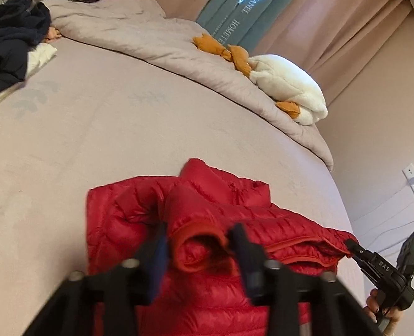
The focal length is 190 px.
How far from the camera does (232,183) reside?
374 mm

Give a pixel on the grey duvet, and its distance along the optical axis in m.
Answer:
[147, 38], 0.557 m

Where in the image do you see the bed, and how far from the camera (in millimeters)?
[79,138], 275 millimeters

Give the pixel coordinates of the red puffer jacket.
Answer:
(203, 274)

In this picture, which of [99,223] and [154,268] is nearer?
[154,268]

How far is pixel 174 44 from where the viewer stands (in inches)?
25.12

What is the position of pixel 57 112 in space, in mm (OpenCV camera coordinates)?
(-287, -113, 276)

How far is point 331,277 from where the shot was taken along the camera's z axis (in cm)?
6.1

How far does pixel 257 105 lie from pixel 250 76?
0.586 ft

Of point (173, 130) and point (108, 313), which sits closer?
point (108, 313)

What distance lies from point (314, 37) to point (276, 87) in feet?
2.679

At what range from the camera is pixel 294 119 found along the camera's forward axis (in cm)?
83.3

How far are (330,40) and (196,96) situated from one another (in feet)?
4.270

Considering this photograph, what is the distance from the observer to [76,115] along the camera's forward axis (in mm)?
298

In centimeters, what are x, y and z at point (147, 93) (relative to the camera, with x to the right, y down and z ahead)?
(-15.1, -19.5, 45.4)

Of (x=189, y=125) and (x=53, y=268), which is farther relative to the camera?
(x=189, y=125)

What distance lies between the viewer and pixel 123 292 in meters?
0.054

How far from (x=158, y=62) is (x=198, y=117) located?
0.274 m

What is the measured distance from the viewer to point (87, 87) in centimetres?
35.5

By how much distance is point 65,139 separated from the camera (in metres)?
0.258
